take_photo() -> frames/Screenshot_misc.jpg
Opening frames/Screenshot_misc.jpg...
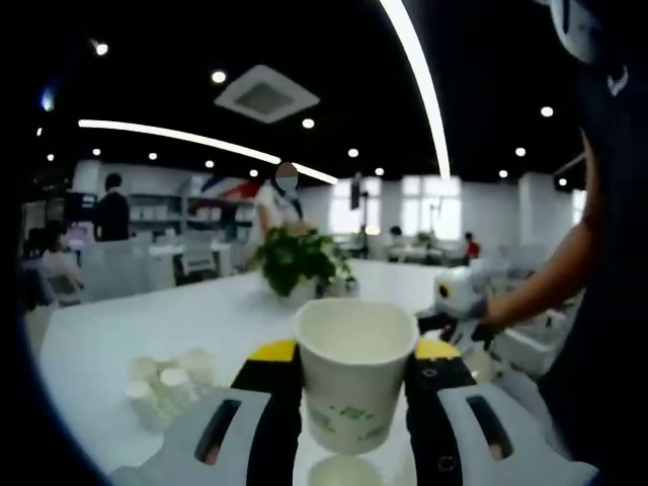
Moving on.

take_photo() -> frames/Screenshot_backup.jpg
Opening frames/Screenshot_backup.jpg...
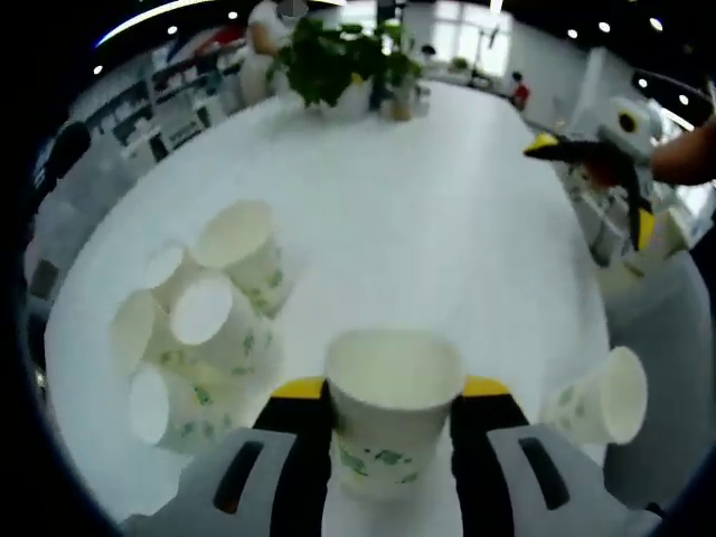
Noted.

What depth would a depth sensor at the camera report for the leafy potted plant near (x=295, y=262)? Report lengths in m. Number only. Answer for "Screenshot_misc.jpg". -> 0.72
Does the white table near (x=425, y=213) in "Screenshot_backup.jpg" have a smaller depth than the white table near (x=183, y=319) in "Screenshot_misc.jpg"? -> yes
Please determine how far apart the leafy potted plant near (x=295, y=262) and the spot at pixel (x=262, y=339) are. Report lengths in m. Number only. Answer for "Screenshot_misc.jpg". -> 0.28
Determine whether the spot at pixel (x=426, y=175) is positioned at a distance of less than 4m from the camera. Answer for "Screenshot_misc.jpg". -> no
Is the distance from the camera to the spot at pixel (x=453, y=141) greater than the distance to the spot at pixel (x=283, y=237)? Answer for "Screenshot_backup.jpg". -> yes
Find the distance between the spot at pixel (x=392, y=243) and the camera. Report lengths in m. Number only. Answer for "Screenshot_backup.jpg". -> 0.26
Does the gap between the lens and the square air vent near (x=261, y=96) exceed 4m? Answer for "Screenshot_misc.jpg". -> no
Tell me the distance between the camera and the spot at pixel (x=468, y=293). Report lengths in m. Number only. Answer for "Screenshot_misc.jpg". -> 0.25
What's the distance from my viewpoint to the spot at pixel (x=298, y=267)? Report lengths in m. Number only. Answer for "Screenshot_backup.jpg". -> 0.24
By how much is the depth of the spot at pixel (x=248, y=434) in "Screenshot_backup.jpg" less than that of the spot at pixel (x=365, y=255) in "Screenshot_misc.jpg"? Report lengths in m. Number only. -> 2.22
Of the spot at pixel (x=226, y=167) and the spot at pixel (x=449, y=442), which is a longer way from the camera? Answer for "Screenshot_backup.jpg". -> spot at pixel (x=226, y=167)
